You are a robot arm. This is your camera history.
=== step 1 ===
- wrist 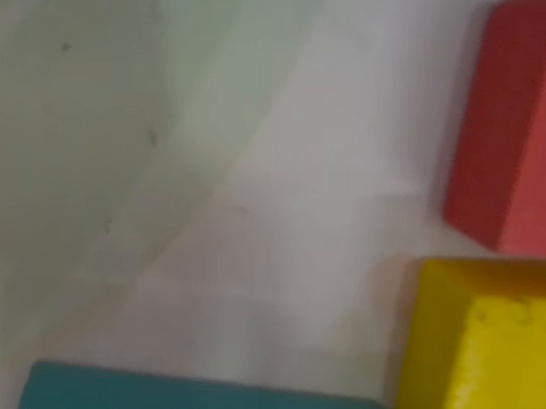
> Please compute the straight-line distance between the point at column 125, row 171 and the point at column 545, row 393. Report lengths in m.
0.066
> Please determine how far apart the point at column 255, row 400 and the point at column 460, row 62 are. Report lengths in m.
0.055
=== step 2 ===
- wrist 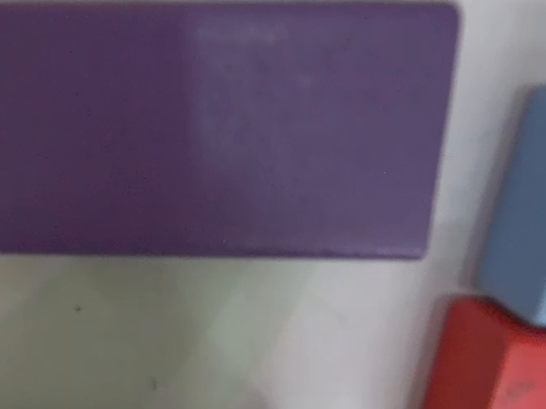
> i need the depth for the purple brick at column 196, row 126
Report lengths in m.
0.070
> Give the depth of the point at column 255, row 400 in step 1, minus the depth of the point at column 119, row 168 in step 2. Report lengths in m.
0.022
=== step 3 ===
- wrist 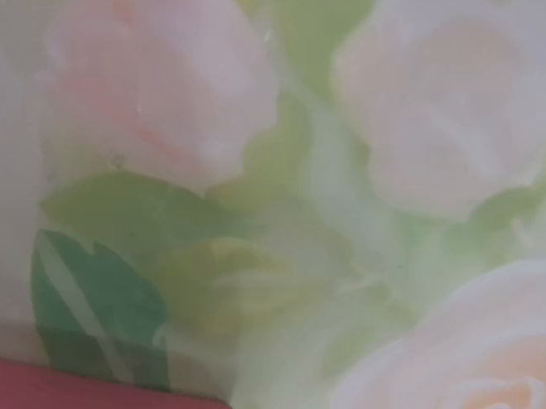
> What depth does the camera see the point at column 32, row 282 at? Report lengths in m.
0.096
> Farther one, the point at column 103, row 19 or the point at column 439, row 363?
point at column 439, row 363
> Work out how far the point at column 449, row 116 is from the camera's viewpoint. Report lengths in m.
0.111
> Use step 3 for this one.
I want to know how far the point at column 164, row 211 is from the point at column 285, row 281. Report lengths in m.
0.028
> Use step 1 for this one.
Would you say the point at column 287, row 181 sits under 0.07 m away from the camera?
no
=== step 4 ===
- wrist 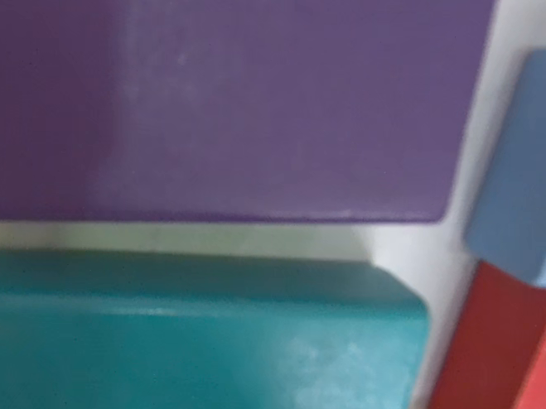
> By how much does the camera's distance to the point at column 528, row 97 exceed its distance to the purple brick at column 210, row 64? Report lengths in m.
0.027
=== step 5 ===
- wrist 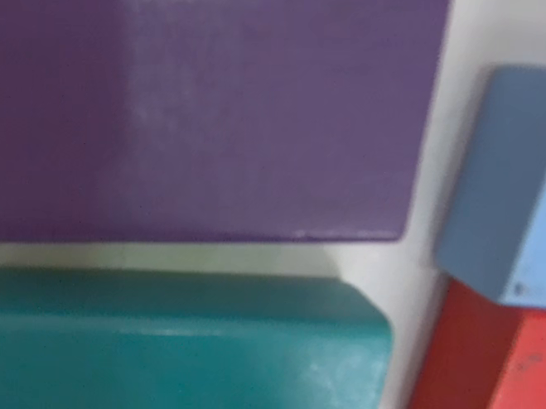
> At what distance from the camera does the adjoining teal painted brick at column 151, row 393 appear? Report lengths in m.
0.070
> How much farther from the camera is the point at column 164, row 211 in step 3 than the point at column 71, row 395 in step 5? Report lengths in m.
0.033
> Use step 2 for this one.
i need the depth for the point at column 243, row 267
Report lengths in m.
0.088
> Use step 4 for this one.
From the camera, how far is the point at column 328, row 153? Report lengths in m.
0.070
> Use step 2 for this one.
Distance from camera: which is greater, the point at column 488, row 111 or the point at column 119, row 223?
point at column 488, row 111
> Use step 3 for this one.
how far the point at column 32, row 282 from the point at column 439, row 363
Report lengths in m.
0.087
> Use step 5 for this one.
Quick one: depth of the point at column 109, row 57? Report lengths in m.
0.059
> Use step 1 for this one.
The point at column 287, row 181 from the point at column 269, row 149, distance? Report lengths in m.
0.005
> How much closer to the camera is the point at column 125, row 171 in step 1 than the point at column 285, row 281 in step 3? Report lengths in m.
0.029
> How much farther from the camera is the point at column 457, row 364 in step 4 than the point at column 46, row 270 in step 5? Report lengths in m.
0.027
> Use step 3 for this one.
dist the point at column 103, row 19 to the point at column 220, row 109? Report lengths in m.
0.024
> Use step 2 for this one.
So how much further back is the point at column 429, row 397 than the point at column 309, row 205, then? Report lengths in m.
0.023
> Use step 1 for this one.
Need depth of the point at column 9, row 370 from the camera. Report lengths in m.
0.088
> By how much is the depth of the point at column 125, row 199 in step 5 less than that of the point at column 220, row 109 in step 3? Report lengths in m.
0.034
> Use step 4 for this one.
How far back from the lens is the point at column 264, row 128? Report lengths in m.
0.067
